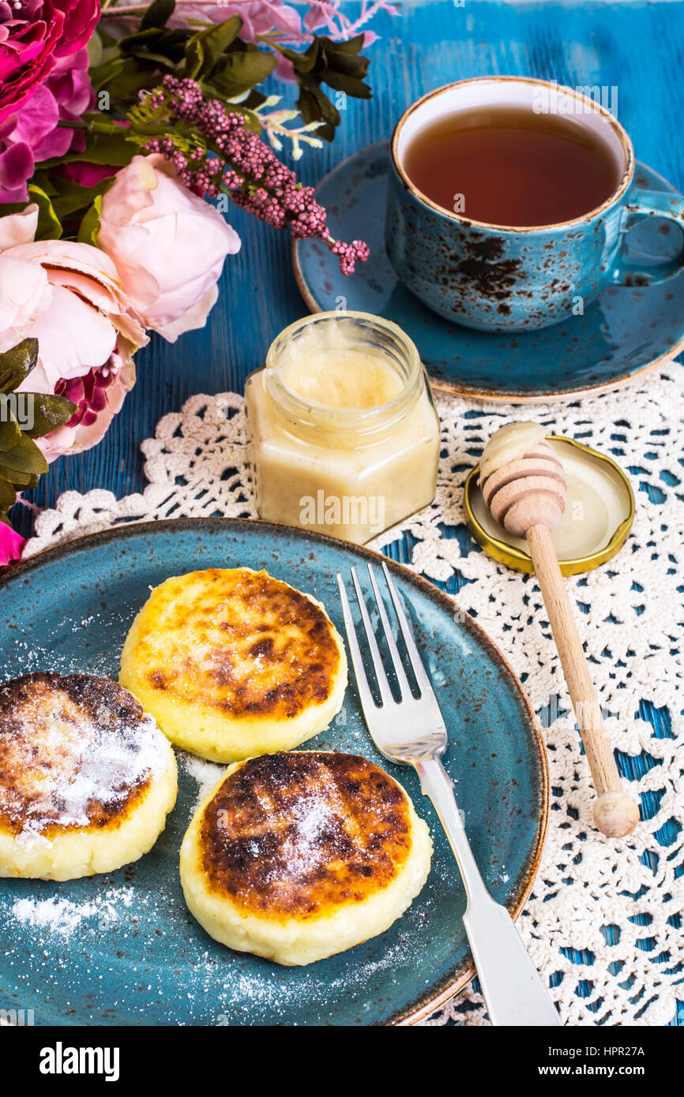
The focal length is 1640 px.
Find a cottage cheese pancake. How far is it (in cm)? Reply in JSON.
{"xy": [303, 855], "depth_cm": 48.0}
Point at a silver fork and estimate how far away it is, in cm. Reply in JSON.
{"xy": [422, 751], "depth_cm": 52.4}
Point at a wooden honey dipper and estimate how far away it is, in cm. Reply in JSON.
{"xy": [536, 519], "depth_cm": 58.4}
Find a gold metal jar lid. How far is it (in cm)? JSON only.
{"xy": [582, 509], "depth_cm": 60.8}
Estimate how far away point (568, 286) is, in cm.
61.8
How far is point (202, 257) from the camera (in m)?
0.54
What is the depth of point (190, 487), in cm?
60.9
